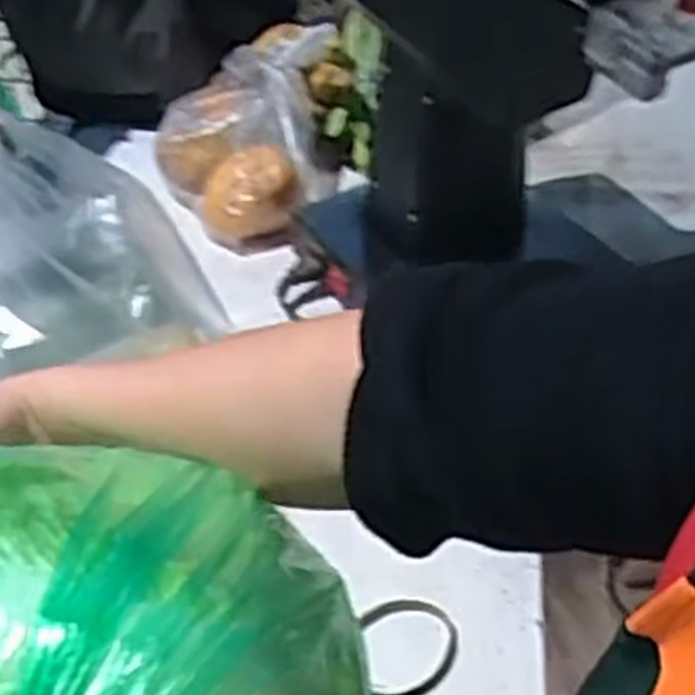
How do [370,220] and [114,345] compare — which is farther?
[370,220]

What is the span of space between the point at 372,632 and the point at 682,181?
0.608 meters

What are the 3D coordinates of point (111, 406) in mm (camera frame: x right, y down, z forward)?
(-118, 29, 528)

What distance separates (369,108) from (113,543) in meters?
0.885

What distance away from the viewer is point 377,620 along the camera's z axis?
0.769m

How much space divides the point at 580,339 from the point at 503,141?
19.36 inches

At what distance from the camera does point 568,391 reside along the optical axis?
421mm

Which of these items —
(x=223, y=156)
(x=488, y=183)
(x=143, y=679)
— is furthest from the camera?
(x=223, y=156)

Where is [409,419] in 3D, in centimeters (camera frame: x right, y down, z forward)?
(2.5, 3.1, 45.2)

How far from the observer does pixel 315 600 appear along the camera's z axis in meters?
0.432

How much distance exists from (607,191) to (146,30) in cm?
50.8

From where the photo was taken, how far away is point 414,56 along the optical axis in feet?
2.788

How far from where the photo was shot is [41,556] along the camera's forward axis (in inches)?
13.31

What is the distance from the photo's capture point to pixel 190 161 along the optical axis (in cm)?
110.1

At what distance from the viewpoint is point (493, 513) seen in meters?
0.440

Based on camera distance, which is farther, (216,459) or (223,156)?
(223,156)

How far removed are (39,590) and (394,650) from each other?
0.462 metres

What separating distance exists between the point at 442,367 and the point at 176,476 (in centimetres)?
12.0

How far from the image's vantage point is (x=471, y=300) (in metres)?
0.441

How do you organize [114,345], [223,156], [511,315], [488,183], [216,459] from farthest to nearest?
[223,156]
[488,183]
[114,345]
[216,459]
[511,315]

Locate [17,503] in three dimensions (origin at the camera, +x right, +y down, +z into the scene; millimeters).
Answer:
(-117, 55, 368)

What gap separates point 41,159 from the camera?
2.608 feet
